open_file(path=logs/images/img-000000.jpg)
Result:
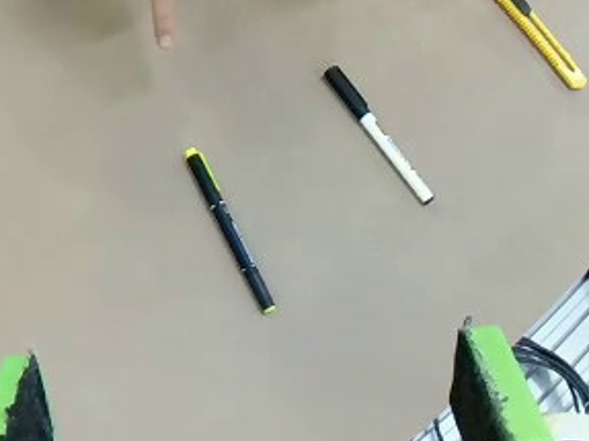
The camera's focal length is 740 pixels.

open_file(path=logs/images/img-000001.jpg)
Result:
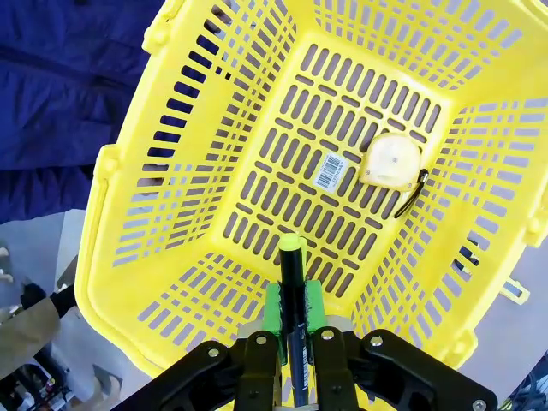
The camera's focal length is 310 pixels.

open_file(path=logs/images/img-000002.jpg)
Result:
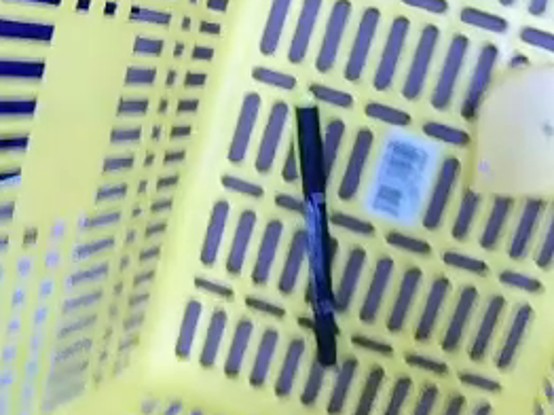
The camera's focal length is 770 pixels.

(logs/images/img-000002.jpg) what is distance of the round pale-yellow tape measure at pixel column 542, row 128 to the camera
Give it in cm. 30.1 cm
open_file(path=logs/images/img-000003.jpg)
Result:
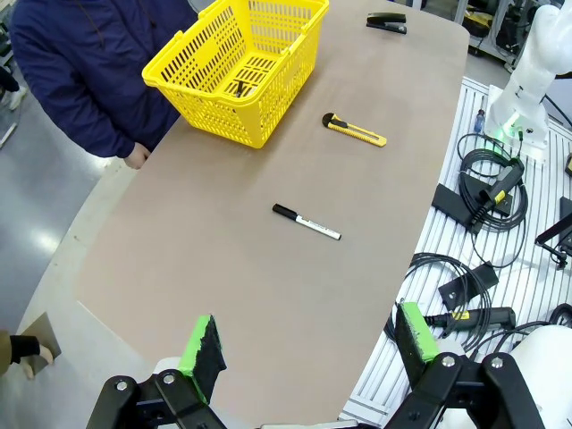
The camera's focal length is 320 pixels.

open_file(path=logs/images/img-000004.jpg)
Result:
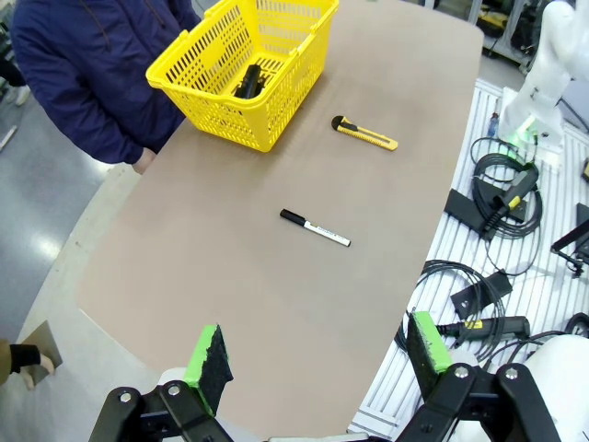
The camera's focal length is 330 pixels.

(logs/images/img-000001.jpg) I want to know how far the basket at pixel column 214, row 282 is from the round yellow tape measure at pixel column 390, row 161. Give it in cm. 21.7 cm
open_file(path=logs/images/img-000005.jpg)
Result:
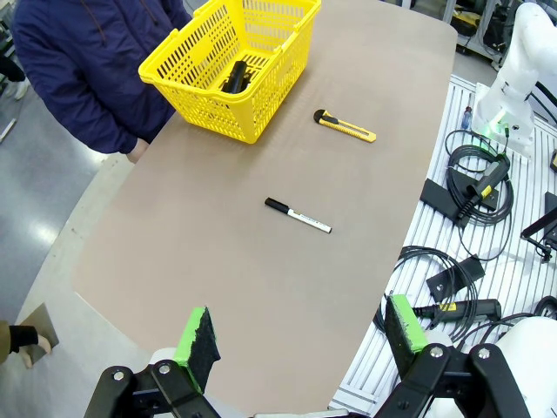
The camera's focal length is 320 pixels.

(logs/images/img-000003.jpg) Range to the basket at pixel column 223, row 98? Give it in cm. 48.2 cm
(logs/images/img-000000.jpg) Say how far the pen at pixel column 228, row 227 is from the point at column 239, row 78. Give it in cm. 13.0 cm
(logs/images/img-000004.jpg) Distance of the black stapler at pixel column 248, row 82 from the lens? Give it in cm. 68.5 cm
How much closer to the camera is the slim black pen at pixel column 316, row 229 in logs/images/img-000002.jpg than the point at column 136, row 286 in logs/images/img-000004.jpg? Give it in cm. 24.0 cm
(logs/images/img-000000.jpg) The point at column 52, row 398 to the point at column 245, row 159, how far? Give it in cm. 22.9 cm
